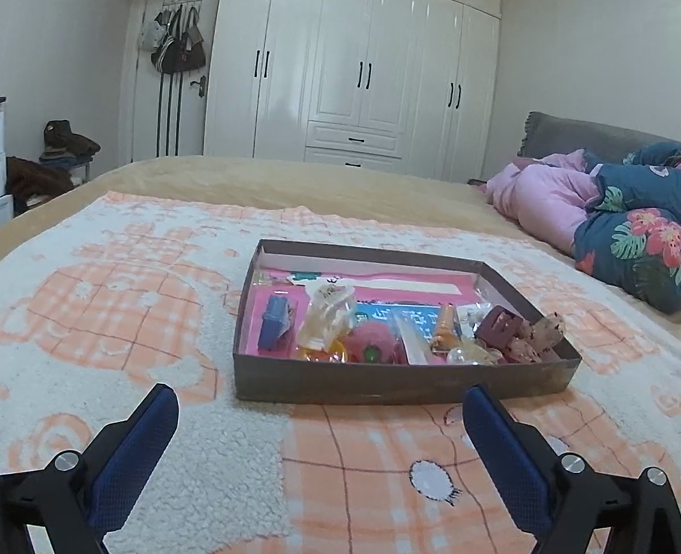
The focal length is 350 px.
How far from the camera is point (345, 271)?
43.7 cm

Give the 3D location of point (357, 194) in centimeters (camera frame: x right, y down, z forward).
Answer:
(5.3, -24.3, 102.0)

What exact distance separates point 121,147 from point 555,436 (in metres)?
3.664

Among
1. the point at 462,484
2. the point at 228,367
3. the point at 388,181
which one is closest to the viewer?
the point at 462,484

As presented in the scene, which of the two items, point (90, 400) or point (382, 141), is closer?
point (90, 400)

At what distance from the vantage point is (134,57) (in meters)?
2.402

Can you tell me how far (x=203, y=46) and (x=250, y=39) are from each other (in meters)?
0.620

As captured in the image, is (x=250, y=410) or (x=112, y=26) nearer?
(x=250, y=410)

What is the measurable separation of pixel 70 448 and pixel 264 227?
464 millimetres

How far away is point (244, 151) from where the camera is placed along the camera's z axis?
2.536m

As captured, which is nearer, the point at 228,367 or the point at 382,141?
the point at 228,367

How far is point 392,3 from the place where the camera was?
7.208 feet

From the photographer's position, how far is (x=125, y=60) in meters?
2.386

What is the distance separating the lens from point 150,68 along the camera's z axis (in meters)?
2.492

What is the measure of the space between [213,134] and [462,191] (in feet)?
6.167

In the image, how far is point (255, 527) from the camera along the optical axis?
0.440 feet

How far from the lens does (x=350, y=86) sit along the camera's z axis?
2467mm

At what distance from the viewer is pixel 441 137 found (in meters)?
2.736

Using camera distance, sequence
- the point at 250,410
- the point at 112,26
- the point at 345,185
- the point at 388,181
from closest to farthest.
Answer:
1. the point at 250,410
2. the point at 345,185
3. the point at 388,181
4. the point at 112,26

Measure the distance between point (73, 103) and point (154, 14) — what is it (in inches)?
50.10

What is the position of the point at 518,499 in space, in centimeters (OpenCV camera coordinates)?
(4.4, 5.3, 6.5)

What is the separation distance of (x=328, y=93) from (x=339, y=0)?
2.741 feet

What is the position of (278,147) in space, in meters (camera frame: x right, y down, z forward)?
(-0.472, -1.007, 2.573)
